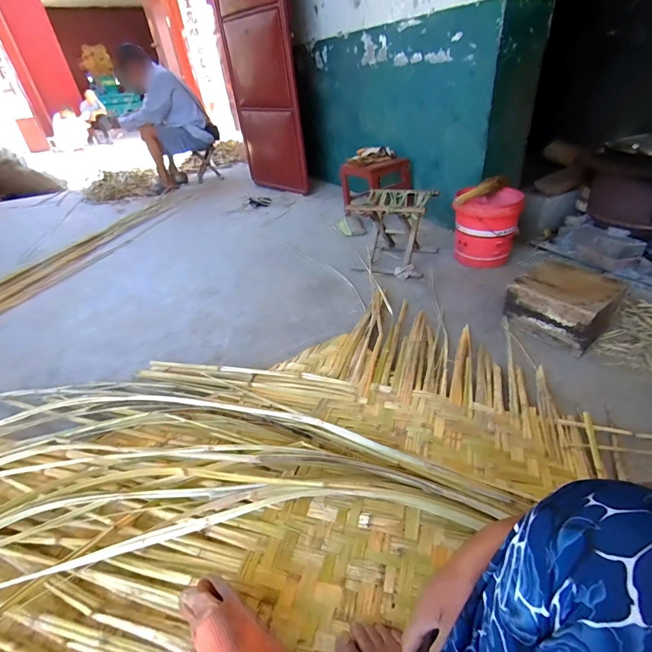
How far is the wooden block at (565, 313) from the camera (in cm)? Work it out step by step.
Endpoints: (512, 280), (611, 322)
Actual span ≈ 32.2 cm
Span in the image = sqrt((611 - 512)^2 + (322 - 280)^2) = 108 px
Focal length ≈ 370 px
Distance = focal length * actual span / span in the image = 370 * 32.2 / 108 = 110.3 cm
